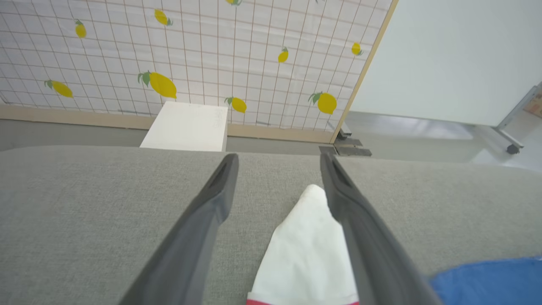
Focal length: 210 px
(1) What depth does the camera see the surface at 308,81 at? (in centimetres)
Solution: 73.2
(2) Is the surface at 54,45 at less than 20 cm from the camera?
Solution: nope
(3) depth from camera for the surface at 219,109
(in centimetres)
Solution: 75.3
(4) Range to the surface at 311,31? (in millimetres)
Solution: 621
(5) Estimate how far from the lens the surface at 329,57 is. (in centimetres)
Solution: 67.9
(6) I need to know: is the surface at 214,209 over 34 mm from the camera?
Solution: yep
